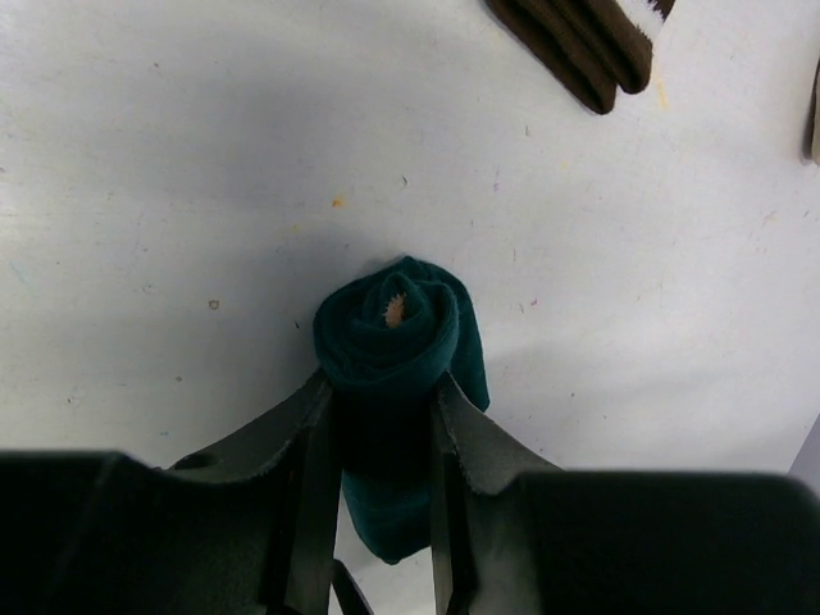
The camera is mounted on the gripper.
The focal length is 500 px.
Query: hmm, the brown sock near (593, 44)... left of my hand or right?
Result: Right
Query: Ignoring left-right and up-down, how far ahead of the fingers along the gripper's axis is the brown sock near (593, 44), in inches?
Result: Roughly 3.2 in
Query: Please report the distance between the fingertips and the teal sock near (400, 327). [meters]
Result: Roughly 0.023 m
